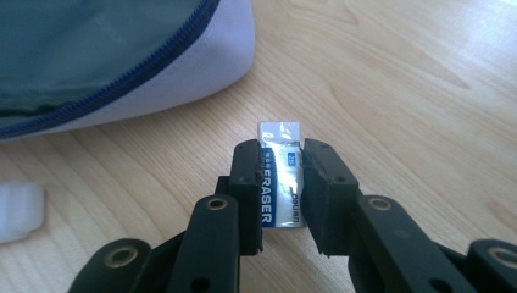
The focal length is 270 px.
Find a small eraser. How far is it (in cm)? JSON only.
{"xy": [22, 194], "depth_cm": 11.3}
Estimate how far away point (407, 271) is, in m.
0.048
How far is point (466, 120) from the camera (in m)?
0.138
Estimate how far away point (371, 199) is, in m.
0.072
